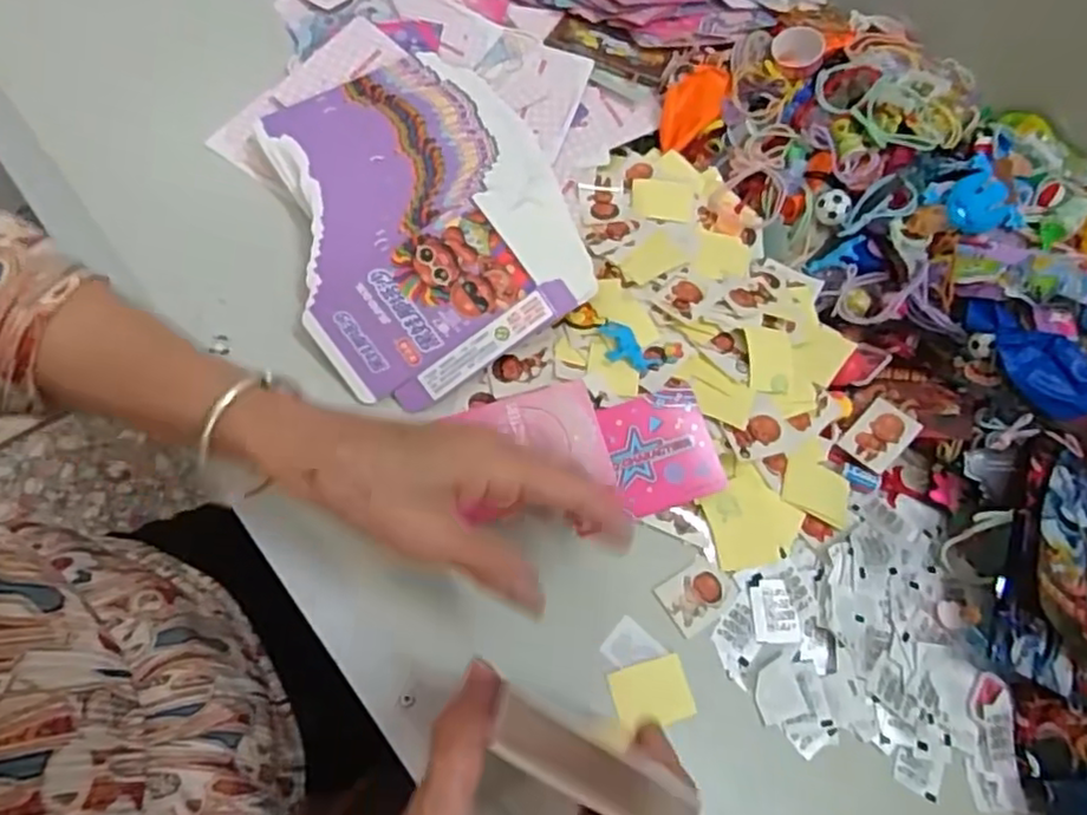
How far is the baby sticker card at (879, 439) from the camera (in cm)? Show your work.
Edges: (903, 411), (858, 462)
Actual size ≈ 4.1 cm
Size in the image = √((903 − 858)² + (462 − 411)²) = 68 px
Focal length ≈ 730 px
Depth = focal length × actual size ÷ size in the image = 730 × 4.1 ÷ 68 = 44.0 cm
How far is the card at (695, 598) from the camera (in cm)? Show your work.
Edges: (670, 619), (731, 577)
Actual size ≈ 3.9 cm
Size in the image = √((731 − 670)² + (619 − 577)²) = 74 px
Depth = focal length × actual size ÷ size in the image = 730 × 3.9 ÷ 74 = 38.5 cm
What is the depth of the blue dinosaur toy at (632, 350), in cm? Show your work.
Edges: (603, 323), (644, 373)
Actual size ≈ 3.8 cm
Size in the image = √((644 − 603)² + (373 − 323)²) = 65 px
Depth = focal length × actual size ÷ size in the image = 730 × 3.8 ÷ 65 = 42.7 cm
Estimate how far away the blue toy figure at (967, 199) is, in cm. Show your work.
Edges: (974, 153), (1021, 226)
Actual size ≈ 5.6 cm
Size in the image = √((1021 − 974)² + (226 − 153)²) = 87 px
Depth = focal length × actual size ÷ size in the image = 730 × 5.6 ÷ 87 = 47.0 cm
